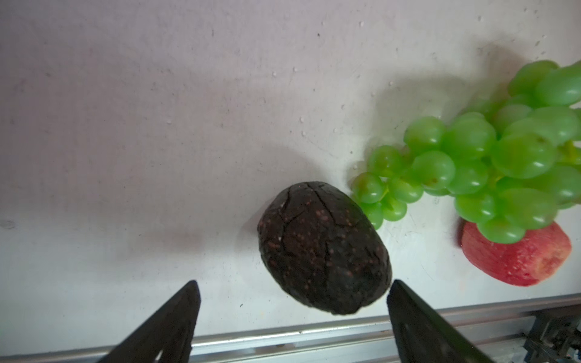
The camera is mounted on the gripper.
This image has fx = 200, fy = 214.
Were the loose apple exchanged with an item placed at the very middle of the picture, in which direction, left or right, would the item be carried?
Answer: right
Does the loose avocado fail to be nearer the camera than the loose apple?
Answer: no
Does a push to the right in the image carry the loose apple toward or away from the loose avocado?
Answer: away from
